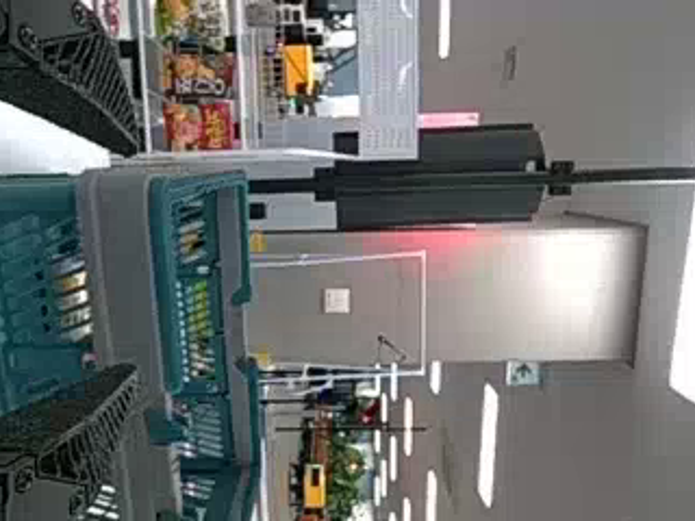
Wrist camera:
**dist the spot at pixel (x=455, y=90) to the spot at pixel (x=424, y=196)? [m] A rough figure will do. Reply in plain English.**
Just about 4.4 m.

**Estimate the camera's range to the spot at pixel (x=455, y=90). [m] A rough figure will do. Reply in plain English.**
The depth is 5.6 m.

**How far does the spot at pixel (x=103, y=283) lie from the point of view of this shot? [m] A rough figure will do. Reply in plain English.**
Approximately 0.3 m.

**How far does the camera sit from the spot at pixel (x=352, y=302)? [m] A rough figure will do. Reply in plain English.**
Maybe 2.4 m.

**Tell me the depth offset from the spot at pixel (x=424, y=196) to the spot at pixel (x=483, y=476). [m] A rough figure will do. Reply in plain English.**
Close to 2.8 m.

